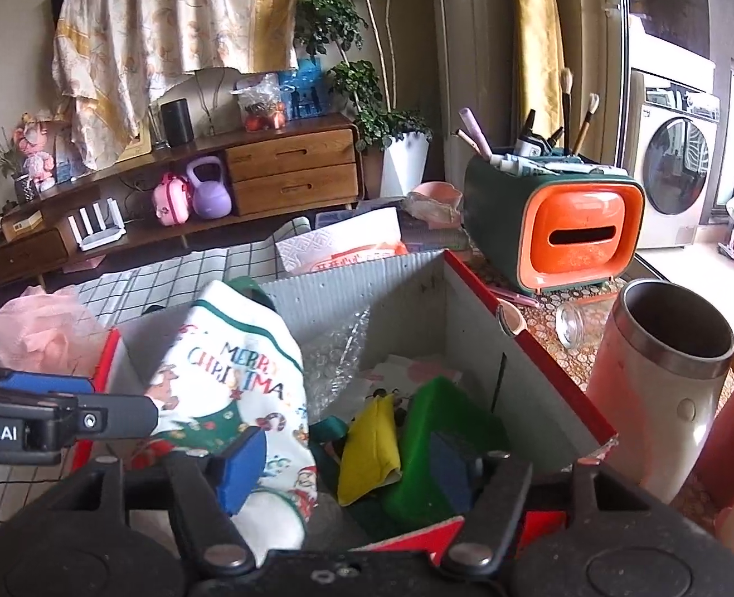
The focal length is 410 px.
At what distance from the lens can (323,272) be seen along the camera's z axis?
1.030ft

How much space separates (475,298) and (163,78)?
5.737 ft

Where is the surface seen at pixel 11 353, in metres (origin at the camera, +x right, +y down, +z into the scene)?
(-0.373, 0.047, 0.316)

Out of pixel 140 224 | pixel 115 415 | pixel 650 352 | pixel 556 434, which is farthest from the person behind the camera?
pixel 140 224

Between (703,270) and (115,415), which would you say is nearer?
(115,415)

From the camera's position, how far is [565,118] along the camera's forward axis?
0.417 meters

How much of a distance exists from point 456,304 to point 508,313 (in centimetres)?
6.6

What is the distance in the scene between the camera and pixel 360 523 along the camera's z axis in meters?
0.205

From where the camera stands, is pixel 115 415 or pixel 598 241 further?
pixel 598 241

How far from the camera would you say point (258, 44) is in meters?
1.472

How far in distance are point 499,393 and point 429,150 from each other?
1.704 m

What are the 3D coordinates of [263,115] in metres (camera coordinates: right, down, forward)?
(-0.412, -0.756, 1.556)

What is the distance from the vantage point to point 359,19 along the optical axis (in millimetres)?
1392

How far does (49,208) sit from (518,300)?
1996mm

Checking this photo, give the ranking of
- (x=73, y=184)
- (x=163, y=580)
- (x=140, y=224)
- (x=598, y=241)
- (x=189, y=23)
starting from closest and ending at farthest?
(x=163, y=580) < (x=598, y=241) < (x=189, y=23) < (x=73, y=184) < (x=140, y=224)

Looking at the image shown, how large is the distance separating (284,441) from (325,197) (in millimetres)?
1537

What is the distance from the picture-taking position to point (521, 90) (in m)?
1.285

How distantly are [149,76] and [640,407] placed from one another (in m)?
1.876

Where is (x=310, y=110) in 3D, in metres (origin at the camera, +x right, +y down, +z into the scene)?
(-0.244, -0.854, 1.733)

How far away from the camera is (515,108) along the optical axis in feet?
4.544

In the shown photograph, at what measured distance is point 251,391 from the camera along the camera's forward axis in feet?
0.719

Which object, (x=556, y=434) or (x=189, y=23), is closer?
(x=556, y=434)

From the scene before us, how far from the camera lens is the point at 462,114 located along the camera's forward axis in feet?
1.277
